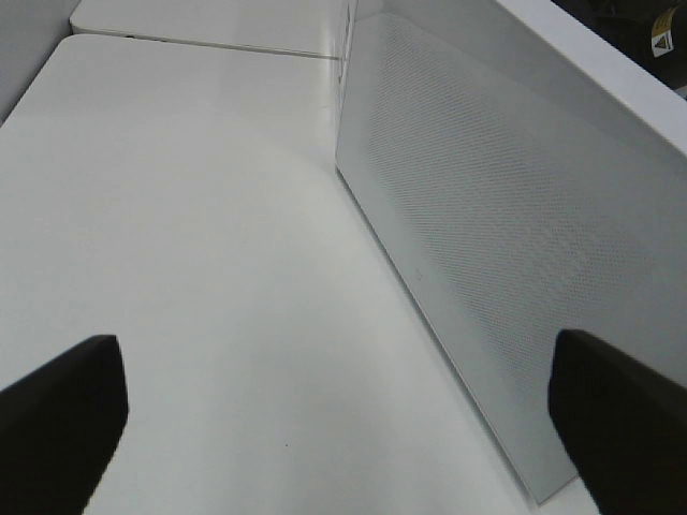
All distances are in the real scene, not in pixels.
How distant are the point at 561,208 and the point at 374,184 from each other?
0.711 ft

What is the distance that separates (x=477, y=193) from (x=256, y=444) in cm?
21.6

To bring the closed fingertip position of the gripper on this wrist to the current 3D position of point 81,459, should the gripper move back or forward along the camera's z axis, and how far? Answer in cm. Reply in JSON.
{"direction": "back", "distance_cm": 2.0}

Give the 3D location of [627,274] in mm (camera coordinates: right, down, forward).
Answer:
(127, 18, 237)

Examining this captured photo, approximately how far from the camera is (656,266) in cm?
22.3

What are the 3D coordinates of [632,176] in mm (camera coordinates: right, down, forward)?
(121, -24, 222)

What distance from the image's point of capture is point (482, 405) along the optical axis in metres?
0.380

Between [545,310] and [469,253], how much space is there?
6.9cm

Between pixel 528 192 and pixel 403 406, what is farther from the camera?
pixel 403 406

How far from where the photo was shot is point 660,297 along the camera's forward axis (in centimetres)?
22.4

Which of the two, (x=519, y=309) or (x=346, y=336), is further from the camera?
(x=346, y=336)

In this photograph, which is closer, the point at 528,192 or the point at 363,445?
the point at 528,192

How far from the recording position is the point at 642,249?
22.7 cm

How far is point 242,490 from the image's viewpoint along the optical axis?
0.330 meters

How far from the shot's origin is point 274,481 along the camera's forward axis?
335mm

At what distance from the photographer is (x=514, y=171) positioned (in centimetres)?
28.9

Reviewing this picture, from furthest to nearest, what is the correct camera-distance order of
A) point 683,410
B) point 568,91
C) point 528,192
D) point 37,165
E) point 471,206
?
point 37,165
point 471,206
point 528,192
point 568,91
point 683,410

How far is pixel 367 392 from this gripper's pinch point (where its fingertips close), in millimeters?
274

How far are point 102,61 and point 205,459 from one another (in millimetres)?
486

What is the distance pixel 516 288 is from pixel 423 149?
11.7 cm

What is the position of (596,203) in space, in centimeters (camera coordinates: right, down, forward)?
(11.6, -1.4, 24.3)

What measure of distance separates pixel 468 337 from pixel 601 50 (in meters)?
0.211

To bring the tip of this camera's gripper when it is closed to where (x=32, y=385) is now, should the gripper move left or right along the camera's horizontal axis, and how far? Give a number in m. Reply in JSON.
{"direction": "left", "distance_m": 0.053}

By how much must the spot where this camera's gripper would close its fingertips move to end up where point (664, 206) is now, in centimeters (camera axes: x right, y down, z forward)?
(12.8, -4.3, 9.1)

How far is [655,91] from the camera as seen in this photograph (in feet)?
0.743

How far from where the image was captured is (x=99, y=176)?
49.8cm

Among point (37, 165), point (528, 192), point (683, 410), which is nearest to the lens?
point (683, 410)
